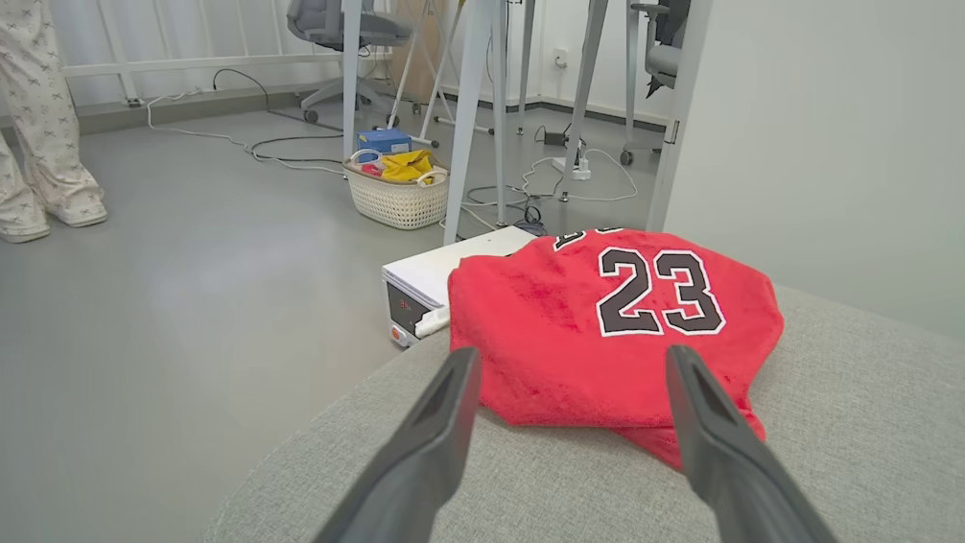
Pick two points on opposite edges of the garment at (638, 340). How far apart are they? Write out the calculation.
Real size ~ 20.0 cm
Endpoints: (449, 291), (756, 372)
Size in pixels = sqrt((756 - 449)**2 + (372 - 291)**2) = 318 px
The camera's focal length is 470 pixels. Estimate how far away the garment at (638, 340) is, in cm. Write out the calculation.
Depth = focal length * real size / size in pixels = 470 * 20.0 / 318 = 29.6 cm
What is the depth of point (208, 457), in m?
0.691
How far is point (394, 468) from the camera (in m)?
0.073
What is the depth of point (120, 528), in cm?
58.6
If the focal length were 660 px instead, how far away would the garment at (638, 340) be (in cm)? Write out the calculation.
Depth = focal length * real size / size in pixels = 660 * 20.0 / 318 = 41.5 cm
